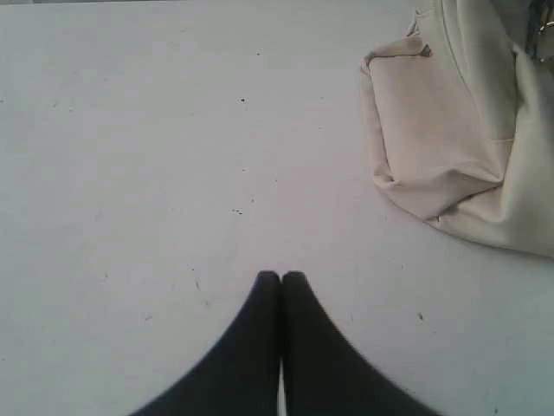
Query: Based on this photo, what's the distance between point (273, 354) and point (260, 243) in metres? Just the number.
Result: 0.223
Query: For this image, determine the depth of point (494, 22). Use metres. Just the number.
Result: 0.242
Query: How far away does point (260, 243) sit from the point where this was shot in metres? Just the number.
Result: 0.301
Query: Give the depth of point (226, 218) relative to the camera. Use metres. Just the number.
Result: 0.320
